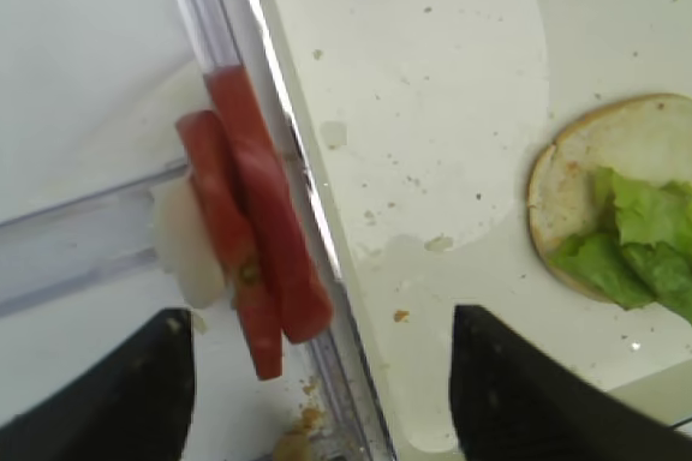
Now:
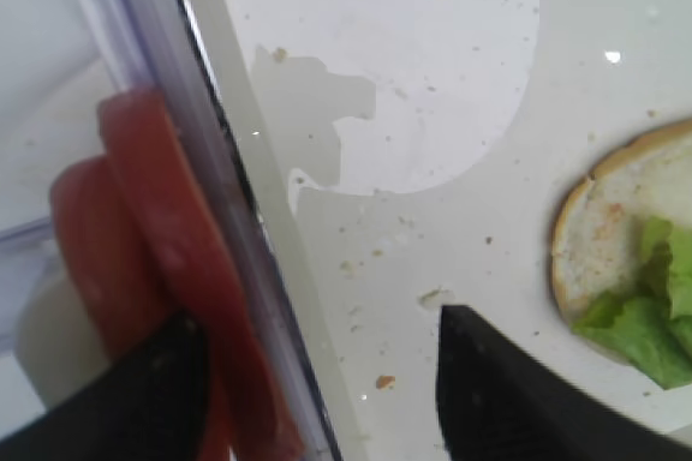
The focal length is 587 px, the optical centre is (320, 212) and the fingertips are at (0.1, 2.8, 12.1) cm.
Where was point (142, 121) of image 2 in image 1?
[234, 83]
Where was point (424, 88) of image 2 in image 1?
[422, 78]
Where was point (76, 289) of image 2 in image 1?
[192, 190]
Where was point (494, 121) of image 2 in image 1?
[476, 102]
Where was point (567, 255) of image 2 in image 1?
[540, 206]
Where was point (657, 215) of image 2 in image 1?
[603, 166]
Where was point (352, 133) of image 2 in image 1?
[369, 109]
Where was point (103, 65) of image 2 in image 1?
[194, 64]
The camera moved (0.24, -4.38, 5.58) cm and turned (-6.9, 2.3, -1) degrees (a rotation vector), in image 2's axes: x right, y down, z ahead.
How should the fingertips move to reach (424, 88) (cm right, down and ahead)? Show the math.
Match in image 1: (422, 78)
Lens distortion: small
Without the rotation = (422, 78) rotated by (6.9, -2.3, 1) degrees = (404, 4)
Parallax in y = 4 − 88 = -84 px
Pixels from centre = 4 − 212 = -208 px
Depth = (focal length × move down − pixels from centre × move ahead) / parallax = (587 × (-4.38) − (-208) × 5.58) / (-84) = (-2571.06 − (-1160.64)) / (-84) = -1410.42 / (-84) = 16.8 cm
Right of the camera = (x − centre x) × depth / focal length = (424 − 320) × 16.8 / 587 = 3.0 cm
Down from the camera = (y − centre y) × depth / focal length = (88 − 212) × 16.8 / 587 = -3.5 cm
Offset = (right, down, depth) − fingertips = (3.0, -3.5, 16.8) − (0.1, 2.8, 12.1) = (2.9, -6.3, 4.7) cm
Between the fingers? no
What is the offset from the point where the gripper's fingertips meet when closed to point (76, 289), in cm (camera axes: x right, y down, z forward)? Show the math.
Match in image 1: (192, 190)
Lens distortion: small
Without the rotation = (192, 190) rotated by (6.9, -2.3, 1) degrees = (166, 115)
Parallax in y = 115 − 289 = -174 px
Pixels from centre = 115 − 212 = -97 px
Depth = (focal length × move down − pixels from centre × move ahead) / parallax = (587 × (-4.38) − (-97) × 5.58) / (-174) = (-2571.06 − (-541.26)) / (-174) = -2029.8 / (-174) = 11.7 cm
Right of the camera = (x − centre x) × depth / focal length = (76 − 320) × 11.7 / 587 = -4.9 cm
Down from the camera = (y − centre y) × depth / focal length = (289 − 212) × 11.7 / 587 = 1.5 cm
Offset = (right, down, depth) − fingertips = (-4.9, 1.5, 11.7) − (0.1, 2.8, 12.1) = (-5.0, -1.3, -0.4) cm
Between the fingers? maybe
